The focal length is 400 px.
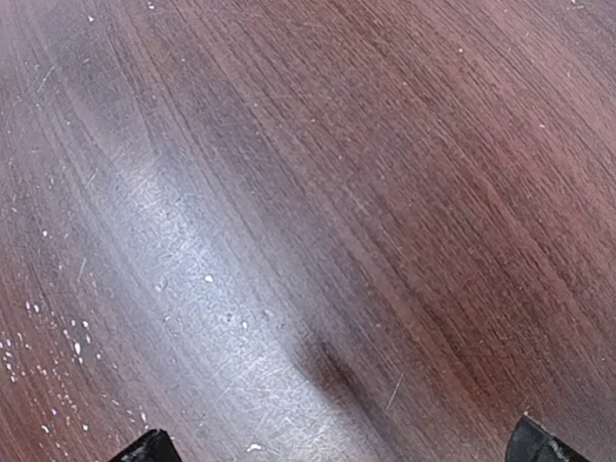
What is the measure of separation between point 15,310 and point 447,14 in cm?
26.2

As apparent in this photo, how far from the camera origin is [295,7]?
13.5 cm

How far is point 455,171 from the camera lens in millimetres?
116

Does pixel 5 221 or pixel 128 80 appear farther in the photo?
pixel 5 221

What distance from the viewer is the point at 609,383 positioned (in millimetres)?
96

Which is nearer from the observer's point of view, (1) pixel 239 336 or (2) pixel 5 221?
(1) pixel 239 336

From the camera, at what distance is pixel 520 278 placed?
0.356 feet

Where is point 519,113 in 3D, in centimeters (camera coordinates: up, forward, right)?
(3.8, 11.0, 6.6)

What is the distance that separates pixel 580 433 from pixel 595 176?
0.09 m

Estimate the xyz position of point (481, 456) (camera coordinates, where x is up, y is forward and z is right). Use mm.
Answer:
(-76, 110, 57)

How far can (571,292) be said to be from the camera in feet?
0.34

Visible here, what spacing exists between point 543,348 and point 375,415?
59mm

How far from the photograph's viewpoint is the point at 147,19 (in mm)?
160

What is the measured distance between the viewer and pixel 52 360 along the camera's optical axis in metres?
0.18

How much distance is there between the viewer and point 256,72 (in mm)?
140

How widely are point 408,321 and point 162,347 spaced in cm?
9.8

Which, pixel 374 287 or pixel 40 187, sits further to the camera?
pixel 40 187

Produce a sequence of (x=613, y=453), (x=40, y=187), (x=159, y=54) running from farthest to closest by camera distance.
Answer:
(x=40, y=187) → (x=159, y=54) → (x=613, y=453)

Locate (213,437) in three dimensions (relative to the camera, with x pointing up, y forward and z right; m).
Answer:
(-0.082, 0.143, -0.039)

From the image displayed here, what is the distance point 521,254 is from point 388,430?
0.237 feet

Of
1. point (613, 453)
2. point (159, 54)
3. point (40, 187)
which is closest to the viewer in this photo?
point (613, 453)

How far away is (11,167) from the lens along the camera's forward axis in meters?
0.20

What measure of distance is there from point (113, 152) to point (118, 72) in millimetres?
40
